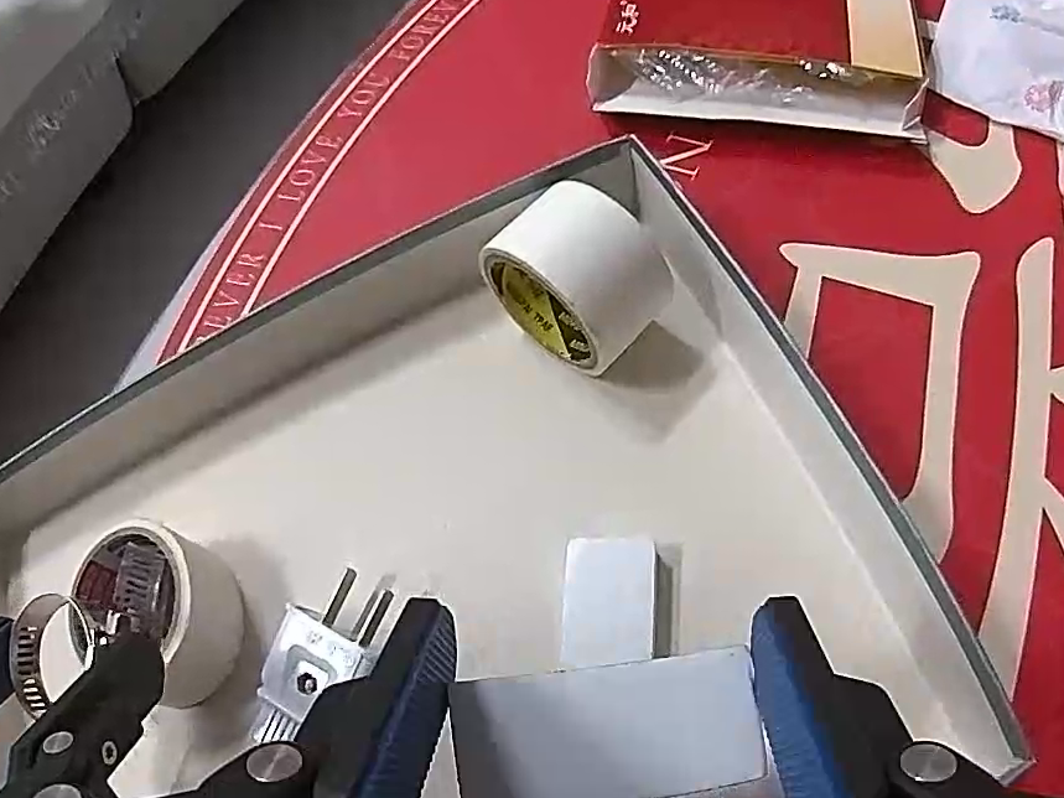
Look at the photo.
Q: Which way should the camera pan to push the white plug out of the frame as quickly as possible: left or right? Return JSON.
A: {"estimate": "right"}
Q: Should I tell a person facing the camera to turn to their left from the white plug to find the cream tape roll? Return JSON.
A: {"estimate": "yes"}
